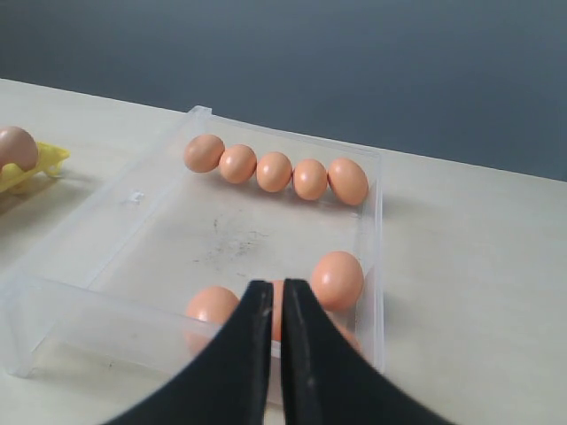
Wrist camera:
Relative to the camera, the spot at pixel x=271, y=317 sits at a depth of 98mm.
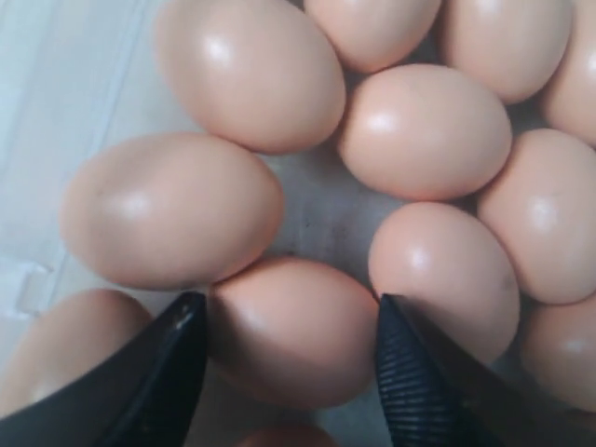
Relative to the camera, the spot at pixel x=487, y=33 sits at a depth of 125mm.
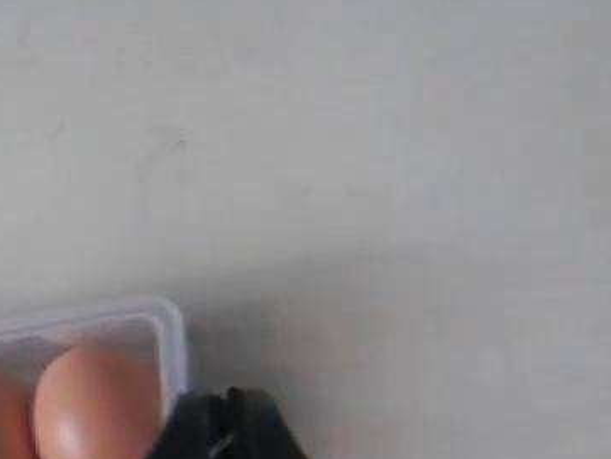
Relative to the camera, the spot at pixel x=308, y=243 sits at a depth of 291mm.
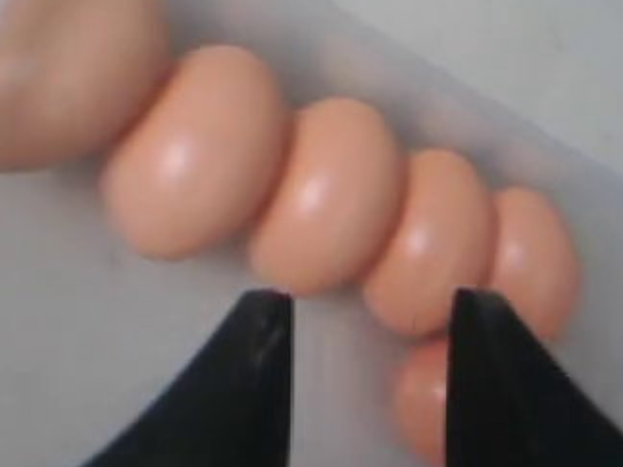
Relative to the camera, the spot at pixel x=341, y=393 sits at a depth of 311mm.
